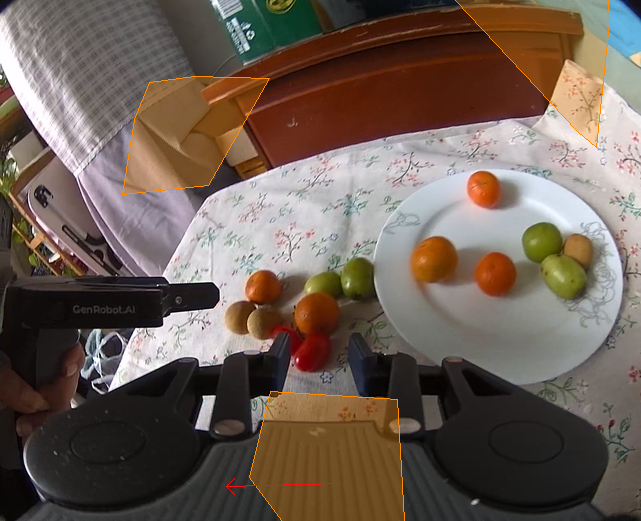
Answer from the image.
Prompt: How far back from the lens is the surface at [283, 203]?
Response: 36.9 centimeters.

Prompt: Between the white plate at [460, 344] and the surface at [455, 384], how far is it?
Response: 10.8 centimeters.

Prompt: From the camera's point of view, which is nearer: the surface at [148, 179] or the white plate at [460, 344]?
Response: The white plate at [460, 344].

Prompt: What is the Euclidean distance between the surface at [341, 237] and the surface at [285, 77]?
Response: 21.1 centimeters.

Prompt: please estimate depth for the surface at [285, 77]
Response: 30.6 centimeters.

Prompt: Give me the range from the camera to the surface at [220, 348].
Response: 25.2 centimeters.

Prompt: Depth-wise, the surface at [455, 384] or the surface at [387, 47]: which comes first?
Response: The surface at [455, 384].

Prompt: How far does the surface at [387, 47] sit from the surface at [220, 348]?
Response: 35.5 centimeters.

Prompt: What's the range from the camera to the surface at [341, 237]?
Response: 28.3 centimeters.

